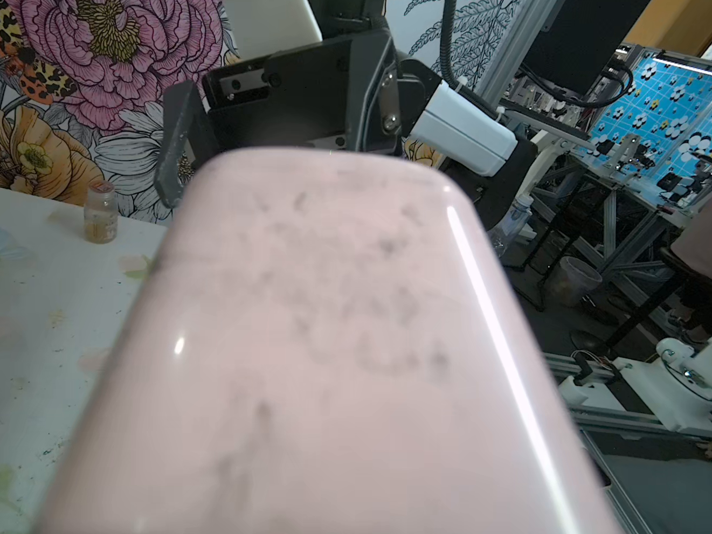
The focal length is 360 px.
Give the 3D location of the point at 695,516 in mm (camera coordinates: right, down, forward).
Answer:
(576, 399, 734)

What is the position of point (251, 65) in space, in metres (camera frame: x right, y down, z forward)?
(-0.059, -0.107, 0.195)

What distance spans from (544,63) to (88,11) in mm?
854

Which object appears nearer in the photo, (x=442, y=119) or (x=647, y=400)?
(x=442, y=119)

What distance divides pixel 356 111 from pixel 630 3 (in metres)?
0.804

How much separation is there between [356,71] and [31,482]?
1.525ft

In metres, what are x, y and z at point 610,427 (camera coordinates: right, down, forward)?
(0.475, 0.282, 0.777)

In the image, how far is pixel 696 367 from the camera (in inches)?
32.56

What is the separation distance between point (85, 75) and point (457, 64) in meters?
0.654

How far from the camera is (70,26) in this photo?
20.17 inches

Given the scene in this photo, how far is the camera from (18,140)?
0.590m

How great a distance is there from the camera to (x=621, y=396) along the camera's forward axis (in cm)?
87.9

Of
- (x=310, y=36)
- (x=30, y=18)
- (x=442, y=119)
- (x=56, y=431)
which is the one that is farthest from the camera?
(x=30, y=18)

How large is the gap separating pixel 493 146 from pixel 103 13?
61.4cm

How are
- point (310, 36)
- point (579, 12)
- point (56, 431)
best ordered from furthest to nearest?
point (579, 12) → point (56, 431) → point (310, 36)

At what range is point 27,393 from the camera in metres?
0.384

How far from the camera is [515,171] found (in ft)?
1.471

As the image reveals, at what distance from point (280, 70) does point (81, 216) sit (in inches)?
24.72

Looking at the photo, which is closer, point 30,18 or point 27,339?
point 27,339

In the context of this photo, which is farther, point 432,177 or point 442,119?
point 442,119

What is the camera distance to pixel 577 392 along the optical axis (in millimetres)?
790

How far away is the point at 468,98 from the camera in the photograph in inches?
14.79

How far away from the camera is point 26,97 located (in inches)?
21.75
